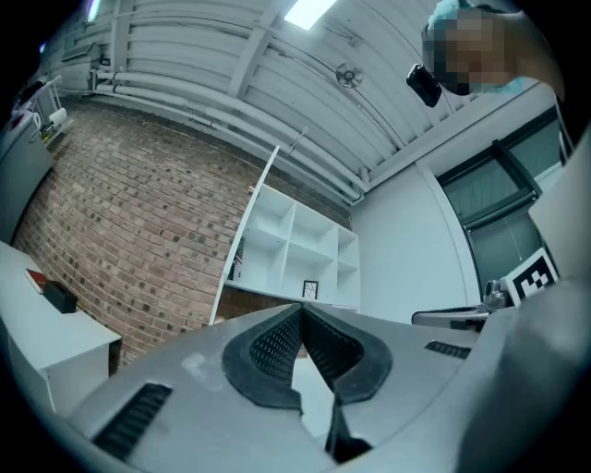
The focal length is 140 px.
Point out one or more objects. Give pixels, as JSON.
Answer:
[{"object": "door", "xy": [237, 238]}]

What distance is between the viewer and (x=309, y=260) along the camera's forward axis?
1.08 metres

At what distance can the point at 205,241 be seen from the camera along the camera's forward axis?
0.82 metres

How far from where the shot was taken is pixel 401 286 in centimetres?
105.4

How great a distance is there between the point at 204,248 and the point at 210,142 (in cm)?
106.2

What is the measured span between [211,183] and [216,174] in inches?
4.46

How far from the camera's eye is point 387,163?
4.804 ft

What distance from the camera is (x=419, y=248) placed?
3.353 ft

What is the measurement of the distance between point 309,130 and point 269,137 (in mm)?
555

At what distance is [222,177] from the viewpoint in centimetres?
104.2

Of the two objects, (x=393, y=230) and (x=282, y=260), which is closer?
(x=282, y=260)

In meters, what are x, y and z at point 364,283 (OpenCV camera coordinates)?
(0.734, 0.519, 1.394)

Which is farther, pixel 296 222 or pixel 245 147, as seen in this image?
pixel 245 147

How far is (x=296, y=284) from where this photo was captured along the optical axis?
39.92 inches

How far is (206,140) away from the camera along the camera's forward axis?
3.493 ft

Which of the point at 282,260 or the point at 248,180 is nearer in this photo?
the point at 282,260

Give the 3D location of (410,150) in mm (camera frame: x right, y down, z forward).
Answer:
(1325, -1004, 1207)

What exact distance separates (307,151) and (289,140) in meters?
0.23
